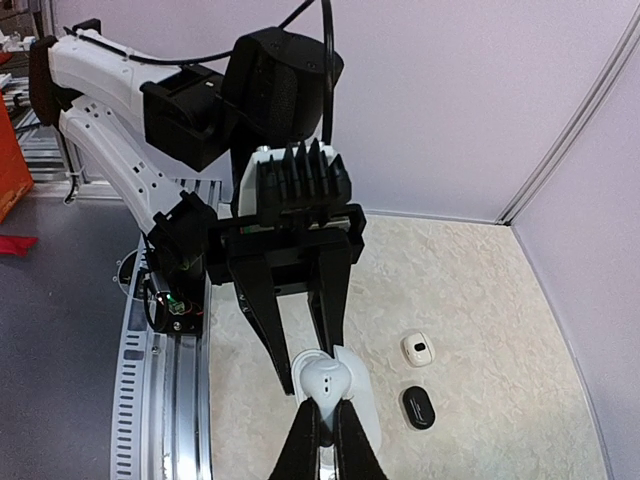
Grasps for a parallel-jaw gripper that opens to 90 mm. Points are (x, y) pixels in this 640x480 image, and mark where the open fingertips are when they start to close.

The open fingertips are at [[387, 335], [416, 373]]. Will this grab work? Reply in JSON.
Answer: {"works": false, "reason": "slips"}

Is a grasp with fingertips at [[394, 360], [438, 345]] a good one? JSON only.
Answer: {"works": true}

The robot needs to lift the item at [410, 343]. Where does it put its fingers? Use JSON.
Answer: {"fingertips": [[401, 332], [431, 369]]}

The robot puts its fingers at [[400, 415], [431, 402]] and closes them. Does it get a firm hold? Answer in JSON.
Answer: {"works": true}

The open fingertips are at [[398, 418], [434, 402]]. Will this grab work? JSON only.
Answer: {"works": true}

